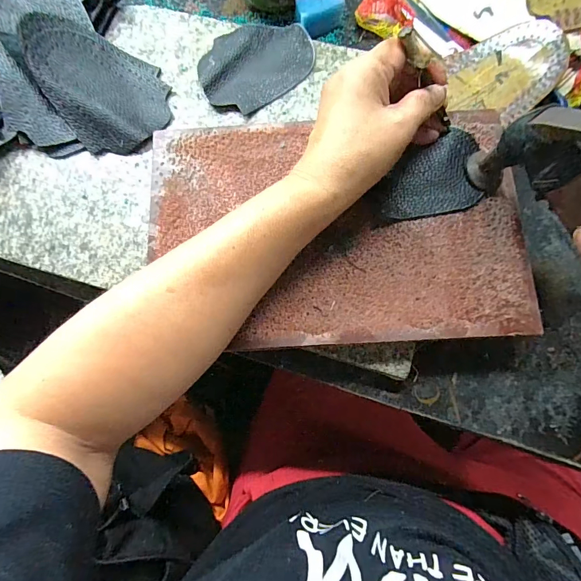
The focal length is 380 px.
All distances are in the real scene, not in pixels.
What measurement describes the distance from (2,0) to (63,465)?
0.397m

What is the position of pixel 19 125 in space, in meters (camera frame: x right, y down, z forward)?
(-0.235, -0.143, 0.326)

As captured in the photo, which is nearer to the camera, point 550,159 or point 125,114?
point 550,159

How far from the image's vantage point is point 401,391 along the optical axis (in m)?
0.294

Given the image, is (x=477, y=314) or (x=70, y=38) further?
(x=70, y=38)

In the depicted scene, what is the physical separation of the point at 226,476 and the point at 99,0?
1.783 ft

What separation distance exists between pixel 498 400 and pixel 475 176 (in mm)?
170

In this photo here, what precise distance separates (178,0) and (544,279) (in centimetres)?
44.1

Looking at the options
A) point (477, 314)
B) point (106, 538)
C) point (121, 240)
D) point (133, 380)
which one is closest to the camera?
point (133, 380)

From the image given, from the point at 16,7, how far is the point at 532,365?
528mm

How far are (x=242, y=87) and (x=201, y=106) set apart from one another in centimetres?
4.0

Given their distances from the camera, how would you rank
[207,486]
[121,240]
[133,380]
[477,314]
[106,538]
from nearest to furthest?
[133,380], [477,314], [121,240], [106,538], [207,486]

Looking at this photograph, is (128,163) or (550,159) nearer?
(550,159)

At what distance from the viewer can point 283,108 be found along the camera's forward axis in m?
0.332

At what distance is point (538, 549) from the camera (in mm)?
324

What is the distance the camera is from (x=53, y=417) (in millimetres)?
193

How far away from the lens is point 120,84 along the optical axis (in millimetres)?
334

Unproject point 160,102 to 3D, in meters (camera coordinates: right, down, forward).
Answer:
(-0.116, -0.167, 0.336)

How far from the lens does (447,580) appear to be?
0.249m

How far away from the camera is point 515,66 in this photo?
1.080ft

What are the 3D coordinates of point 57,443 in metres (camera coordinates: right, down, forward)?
(-0.117, 0.076, 0.188)

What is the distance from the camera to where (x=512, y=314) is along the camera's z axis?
26.3 cm

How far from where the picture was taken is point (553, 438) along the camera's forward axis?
278 mm
